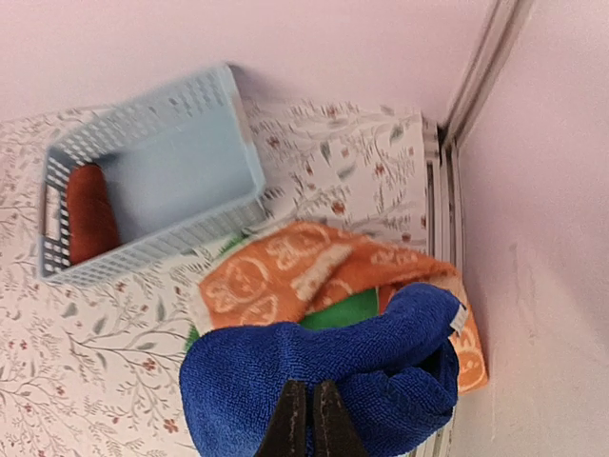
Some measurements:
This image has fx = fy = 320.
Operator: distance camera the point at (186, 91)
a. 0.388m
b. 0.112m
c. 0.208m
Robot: a
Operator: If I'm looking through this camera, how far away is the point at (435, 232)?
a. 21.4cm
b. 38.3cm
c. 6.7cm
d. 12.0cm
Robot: b
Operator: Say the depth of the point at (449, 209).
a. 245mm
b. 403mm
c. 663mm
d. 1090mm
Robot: b
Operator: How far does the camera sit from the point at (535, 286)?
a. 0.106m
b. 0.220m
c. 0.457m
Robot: b
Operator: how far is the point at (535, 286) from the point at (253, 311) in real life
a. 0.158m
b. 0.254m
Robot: b
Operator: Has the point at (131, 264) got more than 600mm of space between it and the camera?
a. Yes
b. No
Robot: b
